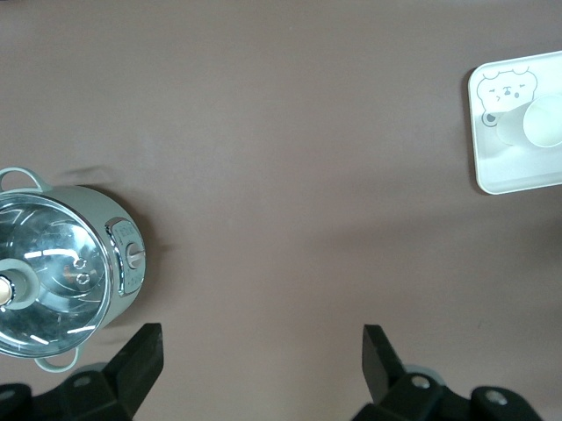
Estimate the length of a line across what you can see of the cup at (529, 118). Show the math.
Real span ≈ 6.4 cm
Opposite edges: (529, 103), (529, 146)
Span in pixels = 146 - 103 = 43 px
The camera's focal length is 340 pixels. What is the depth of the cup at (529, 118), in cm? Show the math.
Depth = focal length × real span / span in pixels = 340 × 6.4 / 43 = 50.6 cm
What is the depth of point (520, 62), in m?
0.567
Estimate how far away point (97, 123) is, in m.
0.584
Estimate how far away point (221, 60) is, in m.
0.571
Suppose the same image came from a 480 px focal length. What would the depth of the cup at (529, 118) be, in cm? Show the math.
Depth = focal length × real span / span in pixels = 480 × 6.4 / 43 = 71.4 cm
